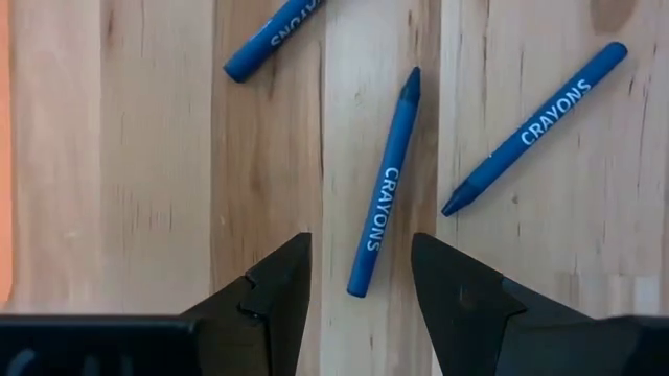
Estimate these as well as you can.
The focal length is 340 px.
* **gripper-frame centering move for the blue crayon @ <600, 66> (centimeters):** right: 8.5, then up: 5.7
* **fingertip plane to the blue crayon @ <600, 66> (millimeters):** 33
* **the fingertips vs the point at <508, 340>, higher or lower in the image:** higher
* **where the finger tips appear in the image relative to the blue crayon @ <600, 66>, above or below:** below
